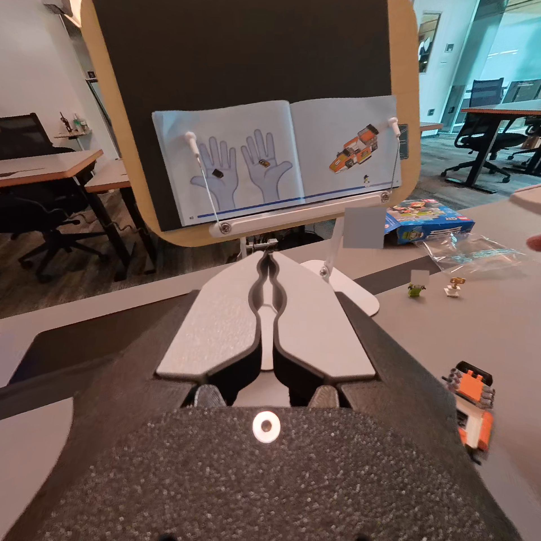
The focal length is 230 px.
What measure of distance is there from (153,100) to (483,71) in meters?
6.93

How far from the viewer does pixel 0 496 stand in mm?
205

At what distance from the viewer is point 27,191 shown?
1.18 m

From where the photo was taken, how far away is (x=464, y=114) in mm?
4970

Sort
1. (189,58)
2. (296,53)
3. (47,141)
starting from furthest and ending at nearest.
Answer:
(47,141), (296,53), (189,58)

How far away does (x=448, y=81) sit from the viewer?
15.297ft

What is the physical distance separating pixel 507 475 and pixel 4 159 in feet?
9.02

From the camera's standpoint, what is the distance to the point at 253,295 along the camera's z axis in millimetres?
94

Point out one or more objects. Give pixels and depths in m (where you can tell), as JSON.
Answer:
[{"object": "open instruction booklet", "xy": [278, 158], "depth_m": 0.237}, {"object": "small green minifigure", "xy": [416, 290]}]

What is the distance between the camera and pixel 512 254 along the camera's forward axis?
415 millimetres

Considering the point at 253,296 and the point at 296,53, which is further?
the point at 296,53

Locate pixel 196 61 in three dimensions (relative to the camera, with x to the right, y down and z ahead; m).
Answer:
(-0.068, -0.192, 0.209)

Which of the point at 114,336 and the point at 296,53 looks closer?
the point at 296,53

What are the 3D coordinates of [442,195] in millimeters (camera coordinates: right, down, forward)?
(1927, -840, 2539)

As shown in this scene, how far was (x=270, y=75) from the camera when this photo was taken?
227 millimetres

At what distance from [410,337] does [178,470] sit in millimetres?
344

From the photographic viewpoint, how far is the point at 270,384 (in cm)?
27.2

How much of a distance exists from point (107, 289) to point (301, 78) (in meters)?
1.79
